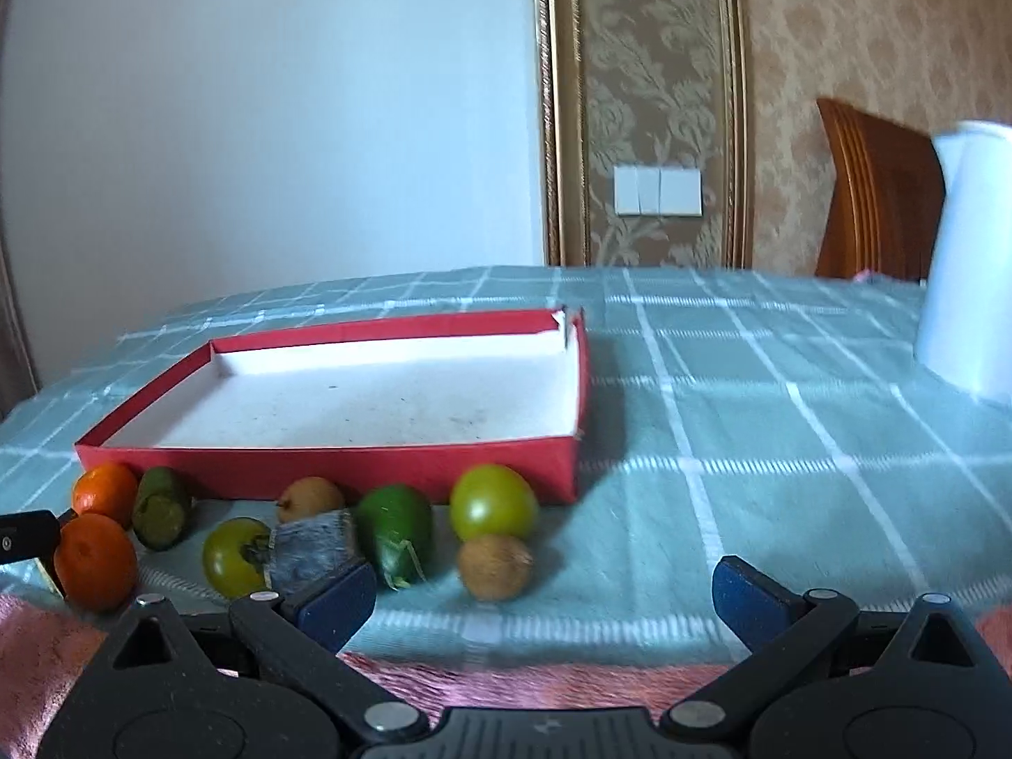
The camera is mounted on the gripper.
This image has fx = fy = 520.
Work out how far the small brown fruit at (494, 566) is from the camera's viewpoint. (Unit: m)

About 0.171 m from the camera.

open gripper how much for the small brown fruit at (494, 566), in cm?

About 2.5 cm across.

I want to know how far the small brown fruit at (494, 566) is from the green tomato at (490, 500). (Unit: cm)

approx 3.0 cm

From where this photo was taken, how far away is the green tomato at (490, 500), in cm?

It's roughly 19.3 cm from the lens.

